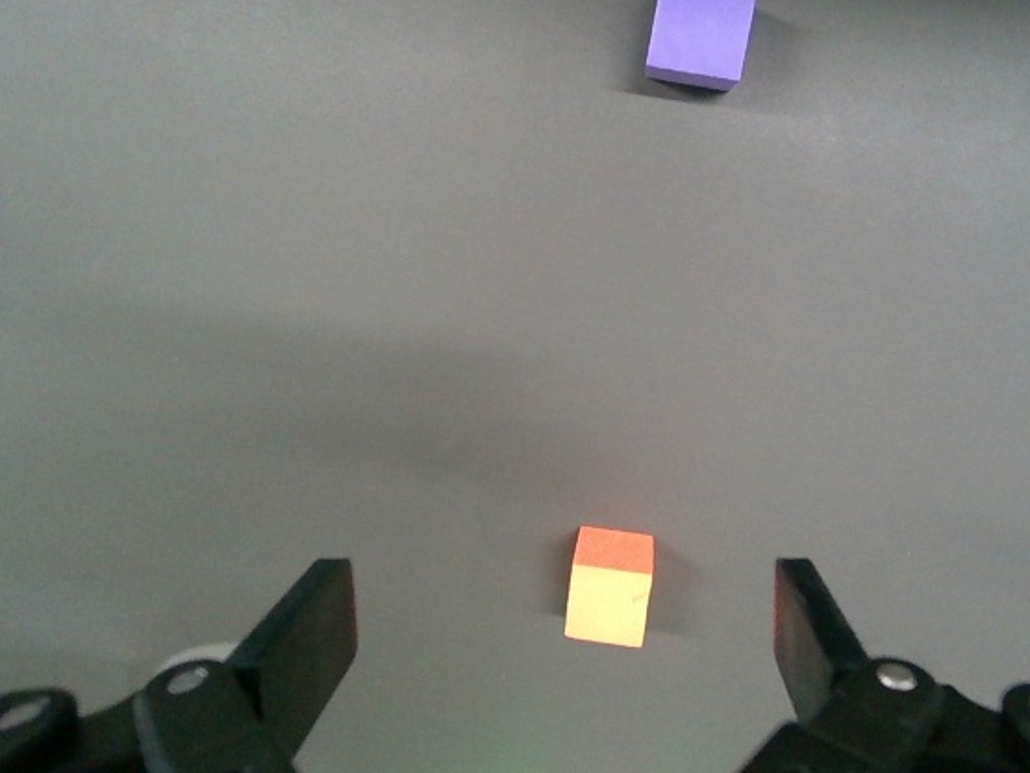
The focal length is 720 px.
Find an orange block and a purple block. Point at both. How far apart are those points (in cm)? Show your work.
Orange block: at (610, 588), depth ~ 53.9 cm
Purple block: at (704, 25), depth ~ 46.2 cm
Difference in the image plane ~ 39.6 cm
Depth difference = 53.9 - 46.2 = 7.7 cm
Distance = sqrt(difference in the image plane**2 + depth difference**2) = sqrt(39.6**2 + 7.7**2) = 40.3 cm
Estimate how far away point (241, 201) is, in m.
0.554
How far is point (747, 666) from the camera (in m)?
0.604
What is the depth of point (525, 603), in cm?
60.6
